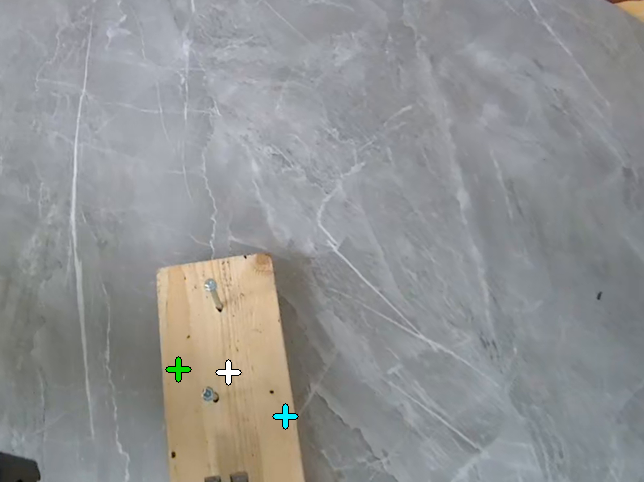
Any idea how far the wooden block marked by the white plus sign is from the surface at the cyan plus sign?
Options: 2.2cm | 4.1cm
4.1cm

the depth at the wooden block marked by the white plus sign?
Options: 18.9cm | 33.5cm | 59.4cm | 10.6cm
33.5cm

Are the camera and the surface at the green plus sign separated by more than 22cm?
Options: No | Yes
Yes

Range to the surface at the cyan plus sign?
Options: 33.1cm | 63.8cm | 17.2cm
33.1cm

